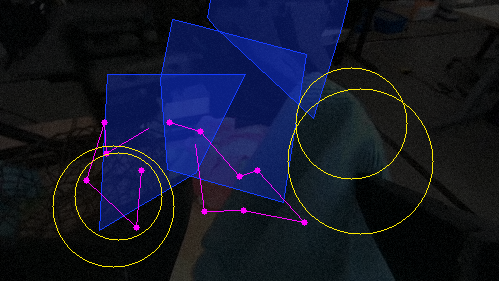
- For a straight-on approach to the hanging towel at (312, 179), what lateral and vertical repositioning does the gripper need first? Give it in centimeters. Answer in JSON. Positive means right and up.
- {"right_cm": 1.4, "up_cm": 0.2}
